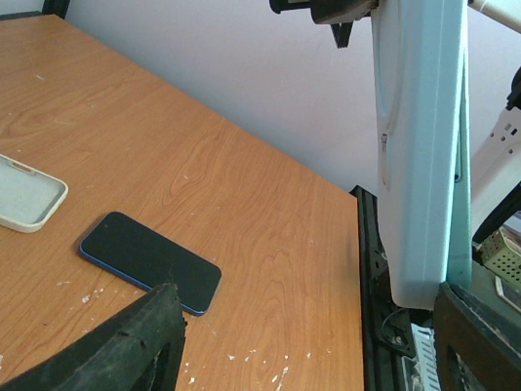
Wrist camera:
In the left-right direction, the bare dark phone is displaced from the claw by 18.5 centimeters left.
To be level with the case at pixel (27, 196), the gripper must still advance 27.0 centimeters.
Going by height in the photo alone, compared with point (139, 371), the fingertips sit higher.
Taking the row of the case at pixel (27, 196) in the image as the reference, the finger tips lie below it.
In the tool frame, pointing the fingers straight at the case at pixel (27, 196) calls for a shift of 28.9 centimeters left and 11.9 centimeters down.
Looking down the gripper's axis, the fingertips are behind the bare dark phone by 25.8 centimeters.
